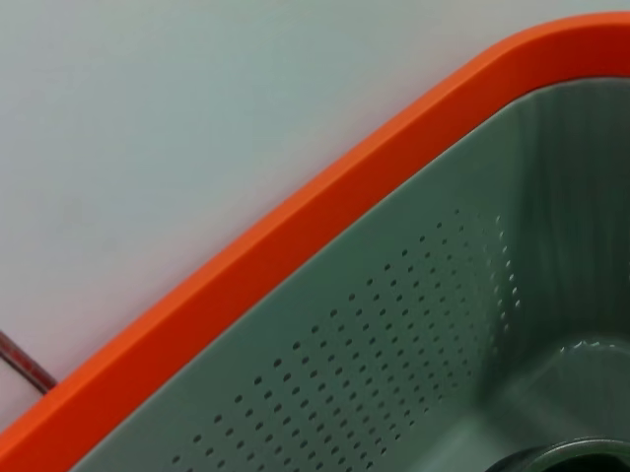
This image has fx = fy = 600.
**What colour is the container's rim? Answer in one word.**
Orange

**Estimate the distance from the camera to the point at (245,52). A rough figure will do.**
19 centimetres.

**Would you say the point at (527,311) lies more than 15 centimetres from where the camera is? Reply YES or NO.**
YES.

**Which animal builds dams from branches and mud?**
The beaver

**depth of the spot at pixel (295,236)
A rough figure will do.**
21 centimetres.

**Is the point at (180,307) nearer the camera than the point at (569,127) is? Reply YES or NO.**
YES.

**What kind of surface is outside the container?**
It is a plain, pale, smooth surface.

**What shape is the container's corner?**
The corner is rounded.

